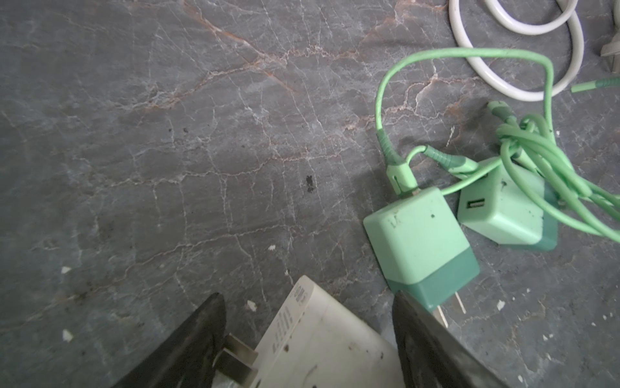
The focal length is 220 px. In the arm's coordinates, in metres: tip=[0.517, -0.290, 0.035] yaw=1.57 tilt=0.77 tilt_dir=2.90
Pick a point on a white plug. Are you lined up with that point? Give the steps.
White plug: at (322, 339)
Spot straight below the gripper: (308, 309)
Error right in the image ≈ 0.003 m
Error up in the image ≈ -0.008 m
Image right, in the arm's axes = (cos(yaw), sin(yaw)) = (cos(1.57), sin(1.57)) = (0.001, 1.000)
Image up, in the arm's axes = (-sin(yaw), cos(yaw)) = (-1.000, 0.001)
Move = error right * image right + error up * image up = 0.003 * (0.001, 1.000) + (-0.008) * (-1.000, 0.001) = (0.008, 0.003) m
Goal = tip + move = (0.517, -0.290) + (0.008, 0.003) = (0.525, -0.287) m
Distance to move = sqrt(0.008^2 + 0.003^2) = 0.009 m
Lined up (within 0.02 m)? 0.009 < 0.02, so yes
